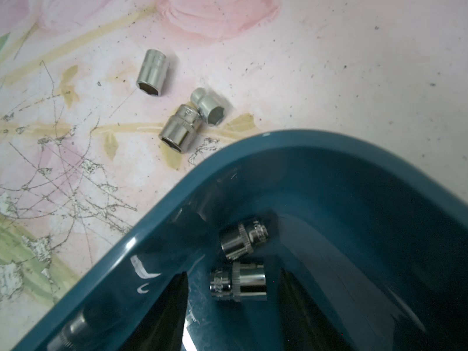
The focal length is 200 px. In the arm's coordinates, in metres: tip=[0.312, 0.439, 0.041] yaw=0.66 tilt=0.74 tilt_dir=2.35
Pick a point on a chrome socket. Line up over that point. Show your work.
Chrome socket: at (238, 282)
Spot straight below the gripper: (232, 281)
Error right in the image ~ 0.003 m
Error up in the image ~ -0.001 m
Image right, in the arm's axes = (cos(yaw), sin(yaw)) = (cos(0.66), sin(0.66)) = (0.790, 0.613)
Image up, in the arm's axes = (-sin(yaw), cos(yaw)) = (-0.613, 0.790)
Move = error right * image right + error up * image up = 0.003 * (0.790, 0.613) + (-0.001) * (-0.613, 0.790) = (0.003, 0.001) m
New position = tip + move = (0.312, 0.439) + (0.003, 0.001) = (0.315, 0.440) m
Distance to move = sqrt(0.003**2 + 0.001**2) = 0.003 m
Lined up before the move (within 0.02 m)? 0.003 < 0.02, so yes
